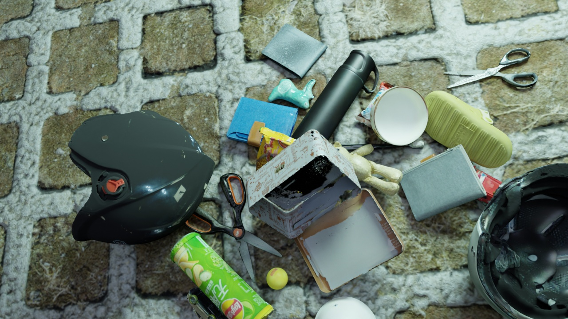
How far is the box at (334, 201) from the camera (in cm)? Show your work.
Opposite edges: (277, 155), (367, 272)
Actual size across the view ≈ 26.8 cm
Size in pixels = sqrt((367 - 277)^2 + (272 - 155)^2) = 148 px
Focal length ≈ 410 px
Depth = focal length * actual size / size in pixels = 410 * 26.8 / 148 = 74.2 cm
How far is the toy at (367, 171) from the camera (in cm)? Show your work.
Opposite edges: (335, 141), (393, 195)
Actual size across the view ≈ 15.3 cm
Size in pixels = sqrt((393 - 335)^2 + (195 - 141)^2) = 79 px
Depth = focal length * actual size / size in pixels = 410 * 15.3 / 79 = 79.4 cm
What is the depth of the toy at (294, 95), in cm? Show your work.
Opposite edges: (268, 97), (314, 97)
Actual size across the view ≈ 9.9 cm
Size in pixels = 314 - 268 = 46 px
Depth = focal length * actual size / size in pixels = 410 * 9.9 / 46 = 88.2 cm
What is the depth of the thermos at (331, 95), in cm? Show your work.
Opposite edges: (363, 51), (296, 138)
Actual size across the view ≈ 22.5 cm
Size in pixels = sqrt((363 - 296)^2 + (138 - 51)^2) = 110 px
Depth = focal length * actual size / size in pixels = 410 * 22.5 / 110 = 83.9 cm
